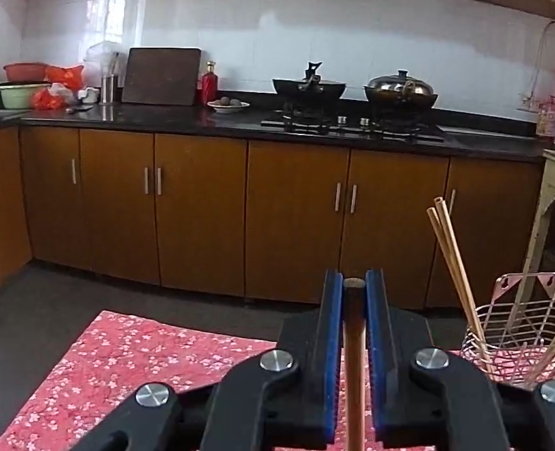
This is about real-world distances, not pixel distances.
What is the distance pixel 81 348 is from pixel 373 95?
1438mm

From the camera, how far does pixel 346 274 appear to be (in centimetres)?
158.3

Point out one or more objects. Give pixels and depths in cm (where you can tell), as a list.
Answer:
- wire basket (527, 347)
- red flowered cloth (95, 383): 40.8 cm

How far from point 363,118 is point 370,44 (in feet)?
1.497

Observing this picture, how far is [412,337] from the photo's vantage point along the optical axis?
0.091 metres

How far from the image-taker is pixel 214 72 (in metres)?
1.899

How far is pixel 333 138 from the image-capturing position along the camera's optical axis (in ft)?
4.567

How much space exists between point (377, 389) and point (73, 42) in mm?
2475

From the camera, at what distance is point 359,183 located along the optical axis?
1.437m

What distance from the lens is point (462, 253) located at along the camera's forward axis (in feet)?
4.900

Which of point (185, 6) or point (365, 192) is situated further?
point (185, 6)

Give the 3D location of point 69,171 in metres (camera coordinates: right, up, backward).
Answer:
(-0.918, 0.202, -1.583)

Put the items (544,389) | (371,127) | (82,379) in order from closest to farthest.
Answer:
(544,389), (82,379), (371,127)

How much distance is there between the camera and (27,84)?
1762mm

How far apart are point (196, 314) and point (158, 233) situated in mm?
359

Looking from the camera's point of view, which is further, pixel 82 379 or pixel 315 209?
pixel 315 209

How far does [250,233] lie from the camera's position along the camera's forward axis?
1.568m

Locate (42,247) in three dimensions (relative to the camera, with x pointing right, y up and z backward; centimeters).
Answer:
(-117.7, -13.6, -175.5)
